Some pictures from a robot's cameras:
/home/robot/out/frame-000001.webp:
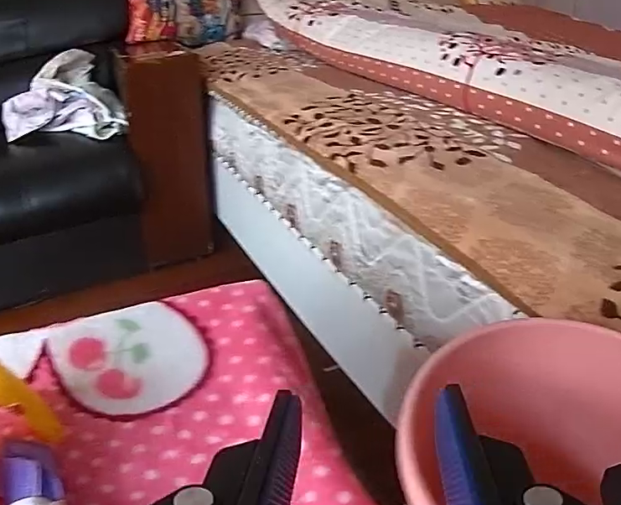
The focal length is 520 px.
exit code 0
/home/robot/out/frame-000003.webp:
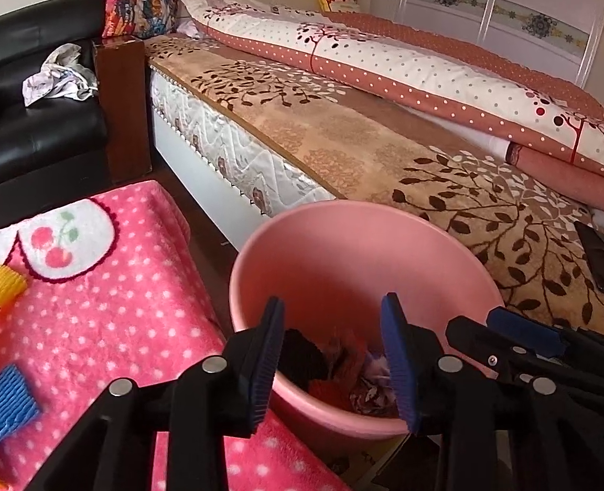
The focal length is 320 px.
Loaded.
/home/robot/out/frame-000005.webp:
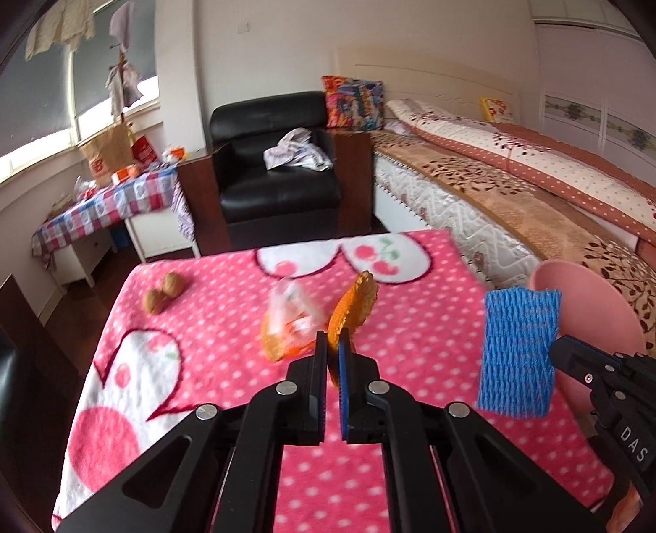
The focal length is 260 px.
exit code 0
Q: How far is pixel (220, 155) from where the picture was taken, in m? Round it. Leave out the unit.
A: 1.12
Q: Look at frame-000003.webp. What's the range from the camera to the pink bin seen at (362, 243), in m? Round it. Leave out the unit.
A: 0.34
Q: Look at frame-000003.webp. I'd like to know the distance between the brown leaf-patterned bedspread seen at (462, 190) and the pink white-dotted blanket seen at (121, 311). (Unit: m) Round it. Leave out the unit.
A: 0.42
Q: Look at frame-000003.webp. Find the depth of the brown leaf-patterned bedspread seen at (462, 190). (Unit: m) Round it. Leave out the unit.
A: 0.39
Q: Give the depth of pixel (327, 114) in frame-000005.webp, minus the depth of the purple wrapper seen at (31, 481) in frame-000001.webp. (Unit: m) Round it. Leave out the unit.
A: 1.17
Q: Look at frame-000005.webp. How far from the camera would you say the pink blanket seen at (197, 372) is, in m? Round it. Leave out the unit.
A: 0.22
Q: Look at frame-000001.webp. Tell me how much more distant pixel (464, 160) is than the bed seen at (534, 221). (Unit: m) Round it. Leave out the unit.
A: 0.14
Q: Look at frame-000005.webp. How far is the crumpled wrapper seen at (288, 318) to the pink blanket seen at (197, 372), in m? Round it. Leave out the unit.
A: 0.11
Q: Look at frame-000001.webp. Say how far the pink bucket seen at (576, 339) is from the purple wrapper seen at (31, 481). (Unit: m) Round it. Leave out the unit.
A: 0.36
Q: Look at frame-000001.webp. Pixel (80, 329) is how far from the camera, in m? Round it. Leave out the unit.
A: 0.36
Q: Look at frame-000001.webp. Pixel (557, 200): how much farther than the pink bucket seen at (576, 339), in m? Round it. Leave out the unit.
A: 0.22
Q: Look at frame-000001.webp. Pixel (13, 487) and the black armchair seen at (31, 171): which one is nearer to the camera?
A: pixel (13, 487)
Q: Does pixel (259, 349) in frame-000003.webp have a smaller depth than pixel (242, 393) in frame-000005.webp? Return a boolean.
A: True
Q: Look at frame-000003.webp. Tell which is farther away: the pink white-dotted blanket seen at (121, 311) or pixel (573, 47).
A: pixel (573, 47)
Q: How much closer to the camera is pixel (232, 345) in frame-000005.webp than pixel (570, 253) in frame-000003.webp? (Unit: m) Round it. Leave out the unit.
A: 0.07
